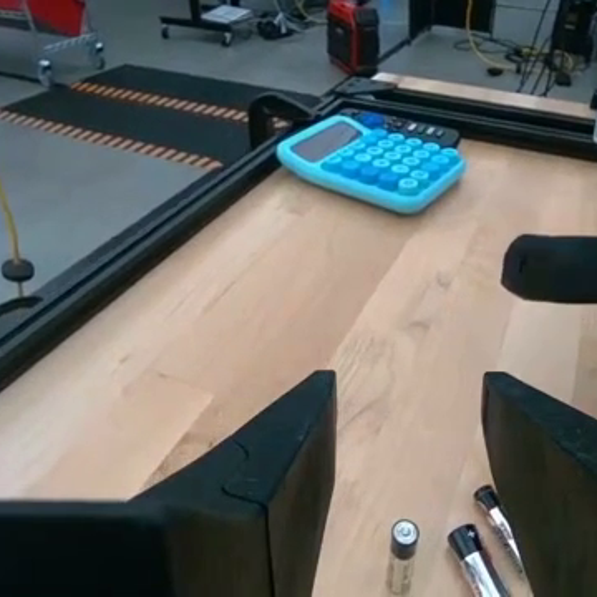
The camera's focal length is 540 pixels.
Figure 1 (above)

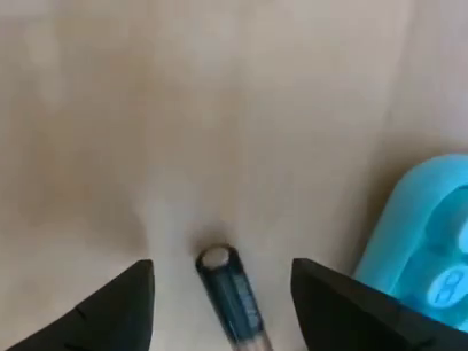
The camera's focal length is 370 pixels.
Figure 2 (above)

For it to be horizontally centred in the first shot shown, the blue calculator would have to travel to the left.
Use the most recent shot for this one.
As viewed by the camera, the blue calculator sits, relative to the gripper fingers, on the right.
